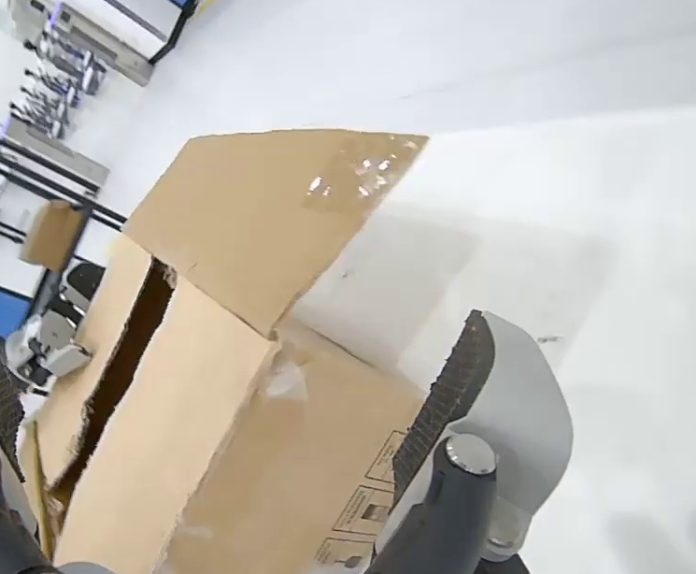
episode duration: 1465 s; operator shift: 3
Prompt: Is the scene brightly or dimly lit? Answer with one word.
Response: Brightly

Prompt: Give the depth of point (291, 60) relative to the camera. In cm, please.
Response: 221.5

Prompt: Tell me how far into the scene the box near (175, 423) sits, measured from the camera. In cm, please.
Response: 22.5

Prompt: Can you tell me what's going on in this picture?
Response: A gripper with dark, textured finger pads is positioned around a partly open cardboard box, with a second robotic gripper visible at the left and equipment in the background.

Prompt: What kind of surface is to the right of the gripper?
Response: A plain white surface

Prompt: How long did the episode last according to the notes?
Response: The episode lasted 1465 s.

